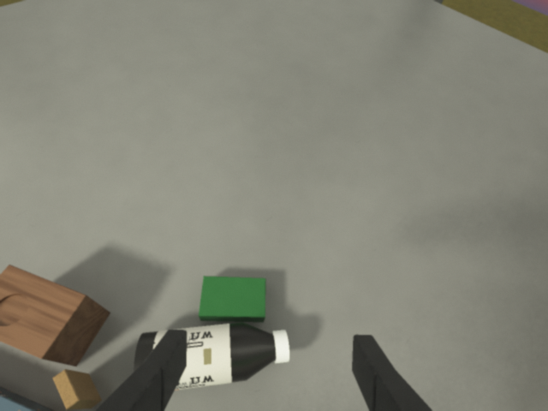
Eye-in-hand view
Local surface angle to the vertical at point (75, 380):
0°
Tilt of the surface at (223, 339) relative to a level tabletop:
19°
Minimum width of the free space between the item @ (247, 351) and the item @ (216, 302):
0.6 cm
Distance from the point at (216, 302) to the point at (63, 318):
13.7 cm
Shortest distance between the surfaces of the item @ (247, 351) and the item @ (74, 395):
4.0 cm
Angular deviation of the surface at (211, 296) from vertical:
90°
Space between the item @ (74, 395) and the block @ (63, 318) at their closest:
1.4 cm
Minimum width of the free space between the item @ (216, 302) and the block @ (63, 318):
9.9 cm
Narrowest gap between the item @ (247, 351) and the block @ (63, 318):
5.4 cm
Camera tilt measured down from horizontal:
57°
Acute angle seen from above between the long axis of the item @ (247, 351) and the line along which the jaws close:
8°
